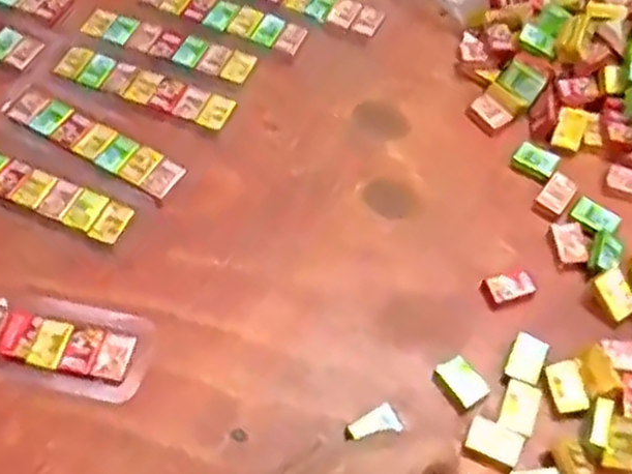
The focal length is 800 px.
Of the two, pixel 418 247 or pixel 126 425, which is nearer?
pixel 126 425

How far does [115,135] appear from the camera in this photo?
0.49 m

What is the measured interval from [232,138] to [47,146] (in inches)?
4.34

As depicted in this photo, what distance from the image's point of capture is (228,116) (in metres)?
0.49

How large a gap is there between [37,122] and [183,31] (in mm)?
115

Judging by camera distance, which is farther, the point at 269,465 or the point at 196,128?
the point at 196,128

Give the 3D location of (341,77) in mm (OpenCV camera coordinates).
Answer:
(17, -104, 521)

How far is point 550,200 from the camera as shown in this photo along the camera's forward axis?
18.41 inches

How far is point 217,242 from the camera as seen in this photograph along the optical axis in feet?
1.48

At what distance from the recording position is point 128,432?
0.39 metres

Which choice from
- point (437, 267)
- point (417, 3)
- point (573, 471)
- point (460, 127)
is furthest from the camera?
point (417, 3)

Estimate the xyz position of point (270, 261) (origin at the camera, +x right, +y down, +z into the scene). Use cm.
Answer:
(-2.5, 1.4, 45.0)

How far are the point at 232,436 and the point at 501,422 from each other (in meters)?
0.13

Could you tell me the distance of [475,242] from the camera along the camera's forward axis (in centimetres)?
45.8

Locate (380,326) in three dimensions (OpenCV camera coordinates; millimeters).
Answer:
(34, 48, 429)

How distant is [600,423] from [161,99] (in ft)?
1.02

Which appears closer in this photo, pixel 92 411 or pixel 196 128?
pixel 92 411

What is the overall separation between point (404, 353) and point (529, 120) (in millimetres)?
179

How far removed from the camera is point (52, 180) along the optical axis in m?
0.47

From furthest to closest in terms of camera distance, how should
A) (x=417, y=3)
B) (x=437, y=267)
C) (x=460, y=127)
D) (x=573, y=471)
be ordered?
(x=417, y=3) → (x=460, y=127) → (x=437, y=267) → (x=573, y=471)

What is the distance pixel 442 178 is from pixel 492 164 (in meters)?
0.03

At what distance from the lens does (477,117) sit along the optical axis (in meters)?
0.50

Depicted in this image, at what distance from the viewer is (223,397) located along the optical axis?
1.332 ft
